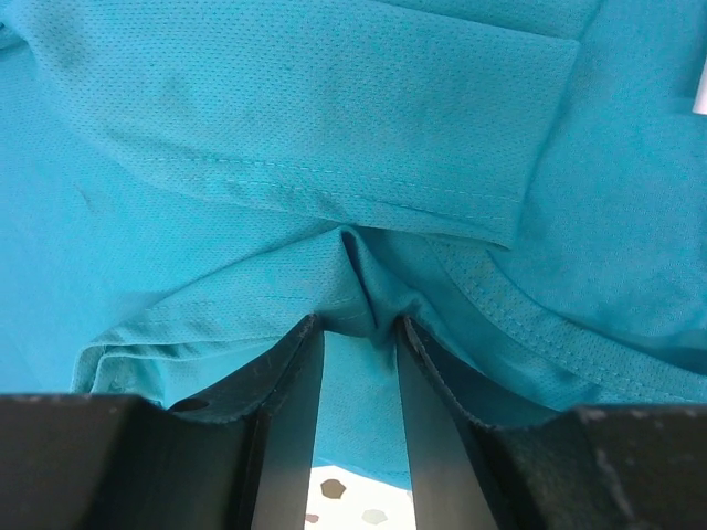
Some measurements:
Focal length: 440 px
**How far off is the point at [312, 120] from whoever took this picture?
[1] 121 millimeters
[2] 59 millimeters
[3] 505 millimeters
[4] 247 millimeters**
[1]

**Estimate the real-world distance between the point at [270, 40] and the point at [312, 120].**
23 millimeters

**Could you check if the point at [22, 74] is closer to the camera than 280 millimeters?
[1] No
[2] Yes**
[2]

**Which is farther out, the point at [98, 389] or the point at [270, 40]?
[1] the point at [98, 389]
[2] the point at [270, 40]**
[1]

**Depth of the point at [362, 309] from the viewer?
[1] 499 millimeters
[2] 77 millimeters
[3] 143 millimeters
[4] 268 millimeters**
[3]

